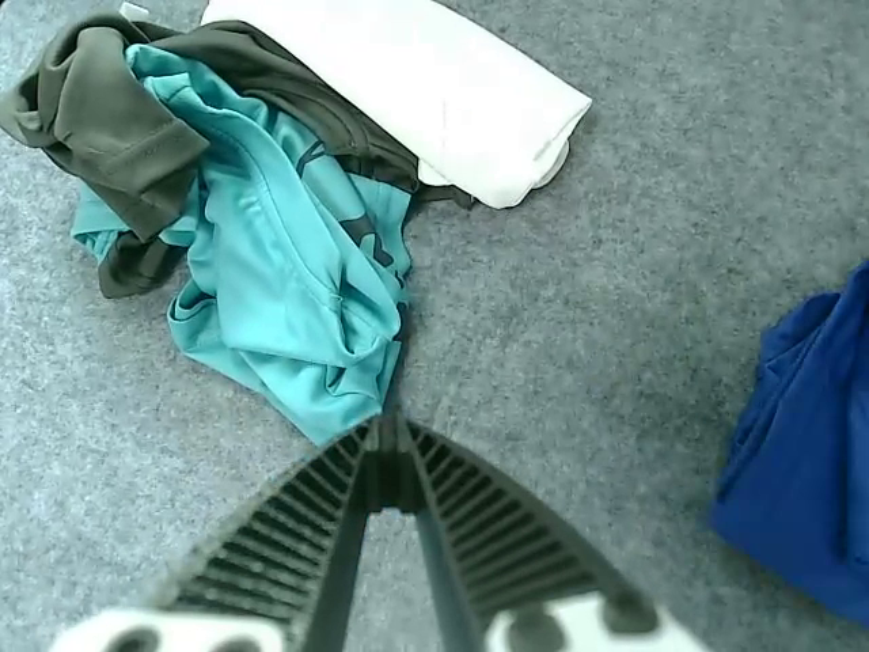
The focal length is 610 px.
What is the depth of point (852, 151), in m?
0.34
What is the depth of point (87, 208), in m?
0.32
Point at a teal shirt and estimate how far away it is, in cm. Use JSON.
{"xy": [291, 299], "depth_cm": 30.1}
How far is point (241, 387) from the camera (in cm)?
33.2
